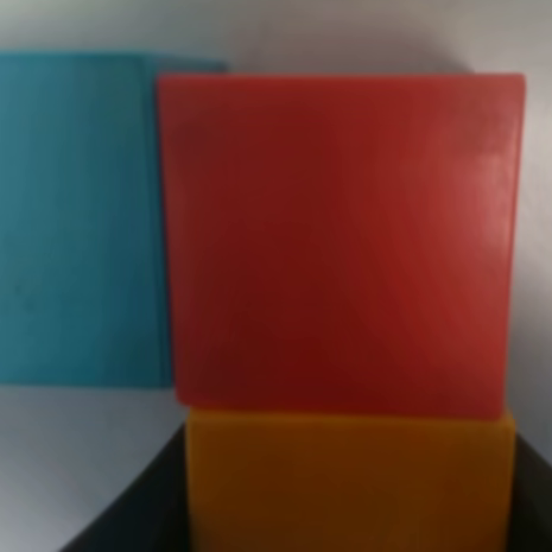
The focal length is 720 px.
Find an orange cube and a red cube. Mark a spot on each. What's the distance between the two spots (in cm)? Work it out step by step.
Orange cube: at (347, 482), depth: about 9.2 cm
Red cube: at (341, 236), depth: about 8.7 cm
Gap across the image: about 3.1 cm
Depth gap = 9.2 - 8.7 = 0.5 cm
Distance = sqrt(gap across the image^2 + depth gap^2) = sqrt(3.1^2 + 0.5^2) = 3.1 cm
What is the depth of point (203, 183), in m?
0.09
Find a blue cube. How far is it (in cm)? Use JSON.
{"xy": [51, 220], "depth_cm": 9.5}
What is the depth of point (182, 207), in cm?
8.8
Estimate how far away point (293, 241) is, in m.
0.09
